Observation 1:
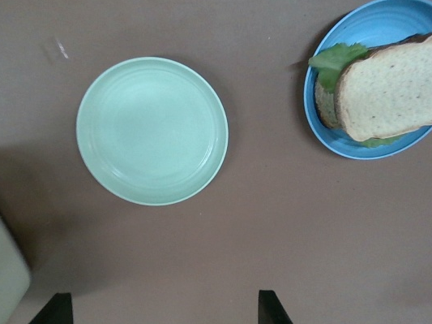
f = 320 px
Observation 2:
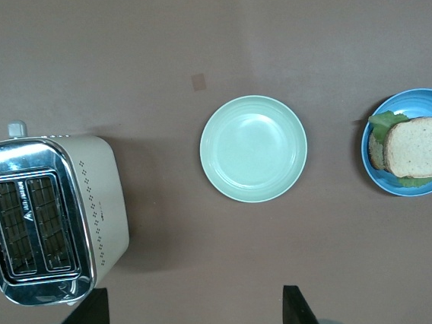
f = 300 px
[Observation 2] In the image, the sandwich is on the right.
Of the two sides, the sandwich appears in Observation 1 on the right.
